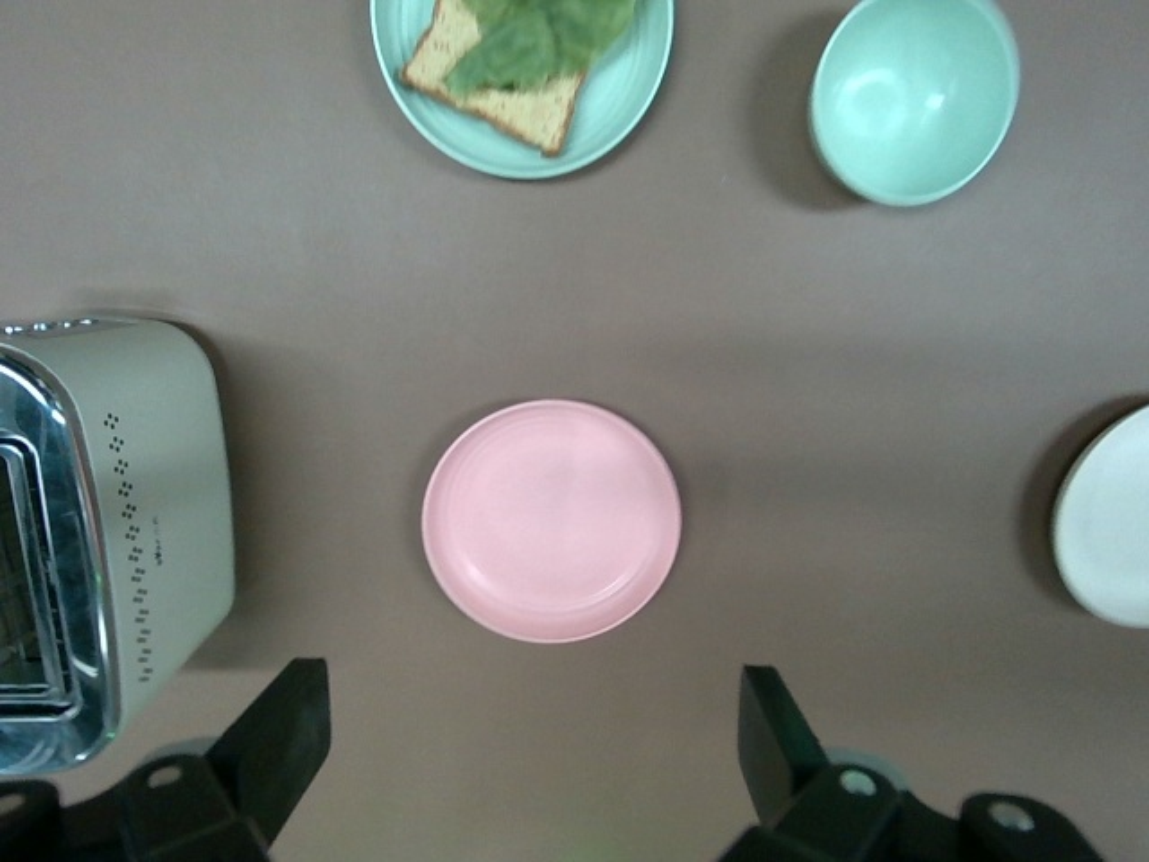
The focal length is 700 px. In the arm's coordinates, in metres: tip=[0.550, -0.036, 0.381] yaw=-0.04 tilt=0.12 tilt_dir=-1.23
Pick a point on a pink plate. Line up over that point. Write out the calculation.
Pink plate: at (552, 512)
Going straight down, the gripper lands at: (544, 420)
Error right in the image ≈ 0.004 m
Error up in the image ≈ -0.076 m
Image right, in the arm's axes = (cos(yaw), sin(yaw)) = (cos(-0.04), sin(-0.04)) = (0.999, -0.040)
Image up, in the arm's axes = (-sin(yaw), cos(yaw)) = (0.040, 0.999)
Move = error right × image right + error up × image up = 0.004 × (0.999, -0.040) + (-0.076) × (0.040, 0.999) = (0.001, -0.076) m
Goal = tip + move = (0.550, -0.036) + (0.001, -0.076) = (0.551, -0.112) m
Distance to move = √(0.001² + (-0.076)²) = 0.076 m
Lined up to begin with (within 0.02 m)? 0.076 ≥ 0.02, so no
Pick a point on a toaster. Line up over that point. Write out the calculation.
Toaster: at (117, 555)
Going straight down, the gripper lands at: (544, 420)
Error right in the image ≈ -0.240 m
Error up in the image ≈ -0.045 m
Image right, in the arm's axes = (cos(yaw), sin(yaw)) = (cos(-0.04), sin(-0.04)) = (0.999, -0.040)
Image up, in the arm's axes = (-sin(yaw), cos(yaw)) = (0.040, 0.999)
Move = error right × image right + error up × image up = -0.240 × (0.999, -0.040) + (-0.045) × (0.040, 0.999) = (-0.242, -0.035) m
Goal = tip + move = (0.550, -0.036) + (-0.242, -0.035) = (0.308, -0.071) m
Distance to move = √((-0.242)² + (-0.035)²) = 0.245 m
Lined up to begin with (within 0.02 m)? 0.245 ≥ 0.02, so no
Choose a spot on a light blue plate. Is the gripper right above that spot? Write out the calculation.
Light blue plate: at (620, 88)
Going straight down, the gripper lands at: (544, 420)
Error right in the image ≈ 0.059 m
Error up in the image ≈ 0.236 m
Image right, in the arm's axes = (cos(yaw), sin(yaw)) = (cos(-0.04), sin(-0.04)) = (0.999, -0.040)
Image up, in the arm's axes = (-sin(yaw), cos(yaw)) = (0.040, 0.999)
Move = error right × image right + error up × image up = 0.059 × (0.999, -0.040) + 0.236 × (0.040, 0.999) = (0.068, 0.233) m
Goal = tip + move = (0.550, -0.036) + (0.068, 0.233) = (0.618, 0.197) m
Distance to move = √(0.068² + 0.233²) = 0.243 m
Lined up (within 0.02 m)? 0.243 ≥ 0.02, so no
